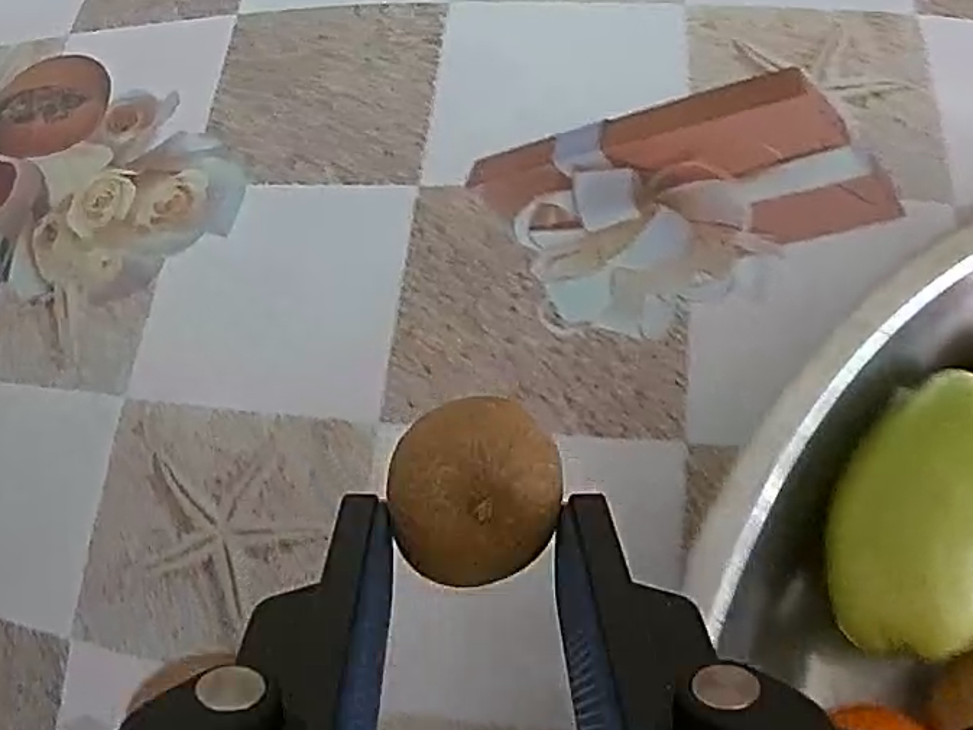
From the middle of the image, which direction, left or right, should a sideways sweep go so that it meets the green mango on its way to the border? Right.
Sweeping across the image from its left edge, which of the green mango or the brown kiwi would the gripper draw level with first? The brown kiwi.
